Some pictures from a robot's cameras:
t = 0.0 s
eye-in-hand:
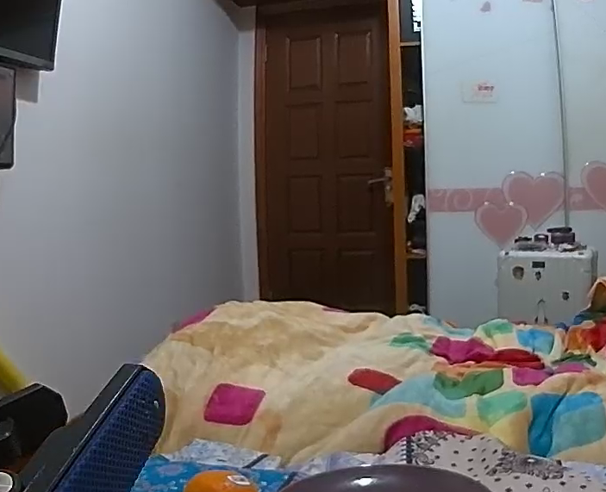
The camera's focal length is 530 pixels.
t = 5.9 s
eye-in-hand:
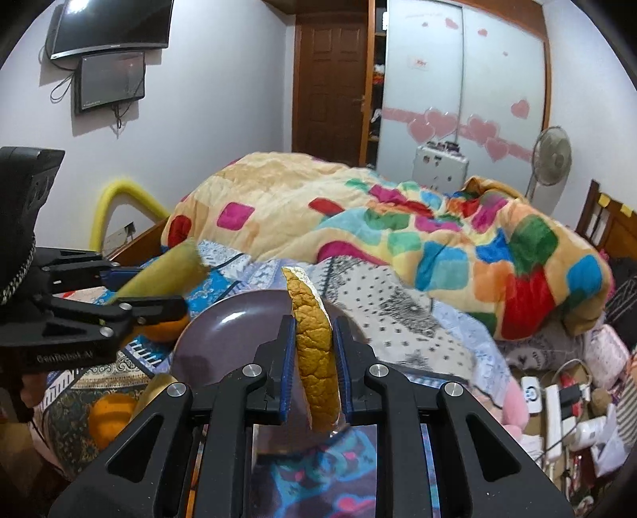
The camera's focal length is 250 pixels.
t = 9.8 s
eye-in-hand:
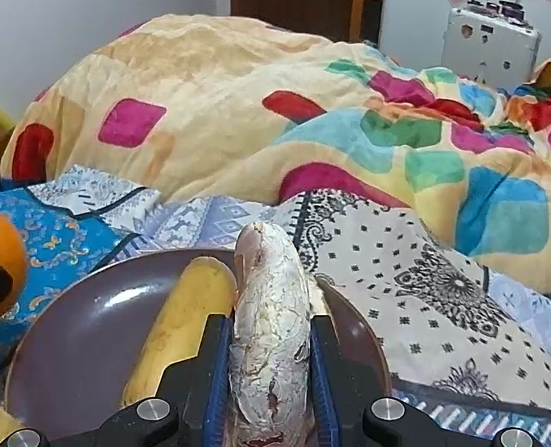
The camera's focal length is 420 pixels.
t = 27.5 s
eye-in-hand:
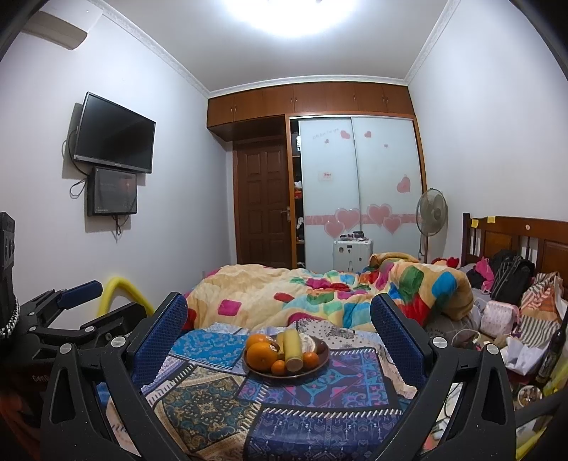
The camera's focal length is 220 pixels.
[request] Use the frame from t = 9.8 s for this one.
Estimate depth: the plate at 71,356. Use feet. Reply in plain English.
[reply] I'd say 0.7 ft.
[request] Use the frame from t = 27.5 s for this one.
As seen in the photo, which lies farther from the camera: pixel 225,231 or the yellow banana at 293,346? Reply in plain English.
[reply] Farther: pixel 225,231
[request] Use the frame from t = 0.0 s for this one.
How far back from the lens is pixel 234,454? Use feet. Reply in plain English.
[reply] Looks like 2.2 ft.
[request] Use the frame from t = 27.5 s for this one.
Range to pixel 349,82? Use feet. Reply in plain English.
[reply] About 6.7 ft from the camera.
